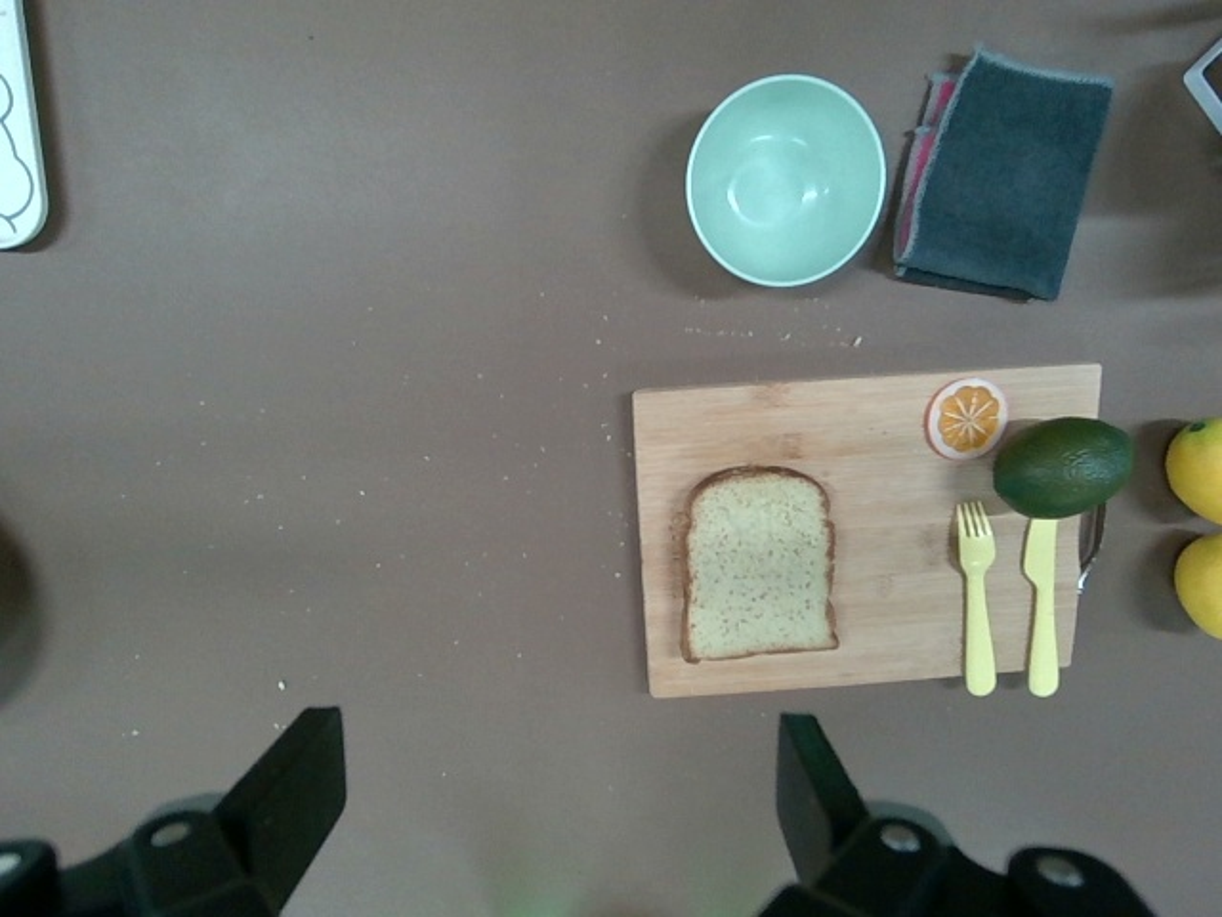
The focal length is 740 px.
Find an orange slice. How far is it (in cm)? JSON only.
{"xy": [969, 419], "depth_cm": 51.4}
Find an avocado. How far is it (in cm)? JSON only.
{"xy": [1064, 469], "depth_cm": 46.8}
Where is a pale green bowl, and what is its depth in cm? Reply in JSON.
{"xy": [783, 176], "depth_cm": 47.8}
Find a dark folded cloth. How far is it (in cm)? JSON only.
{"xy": [1007, 172], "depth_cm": 47.6}
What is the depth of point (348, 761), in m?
0.59
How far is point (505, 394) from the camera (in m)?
0.52
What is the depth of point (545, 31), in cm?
46.5
